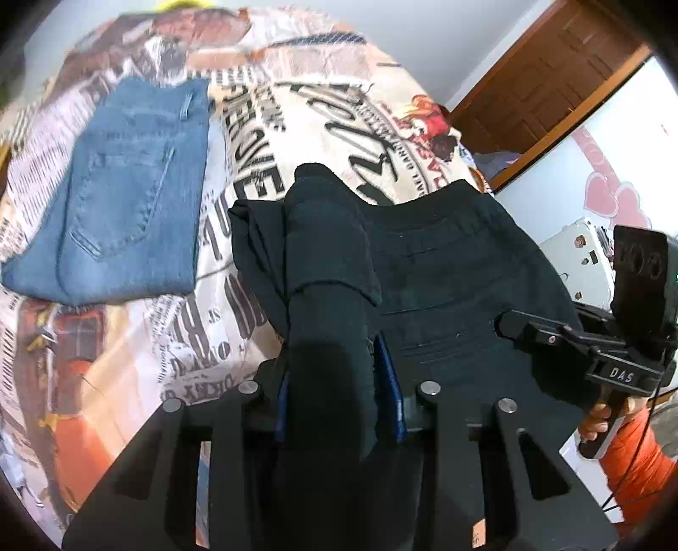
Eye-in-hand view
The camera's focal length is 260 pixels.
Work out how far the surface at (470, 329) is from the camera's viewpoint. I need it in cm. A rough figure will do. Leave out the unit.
15
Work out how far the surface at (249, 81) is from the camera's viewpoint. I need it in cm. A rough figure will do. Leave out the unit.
32
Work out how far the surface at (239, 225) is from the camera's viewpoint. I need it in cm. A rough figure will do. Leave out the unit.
15
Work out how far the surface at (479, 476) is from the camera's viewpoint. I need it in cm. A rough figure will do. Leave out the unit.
4
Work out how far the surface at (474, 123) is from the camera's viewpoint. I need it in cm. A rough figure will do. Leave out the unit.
166
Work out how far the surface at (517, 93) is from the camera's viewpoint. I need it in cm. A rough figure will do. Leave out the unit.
125
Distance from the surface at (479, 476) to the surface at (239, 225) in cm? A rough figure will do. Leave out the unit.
16
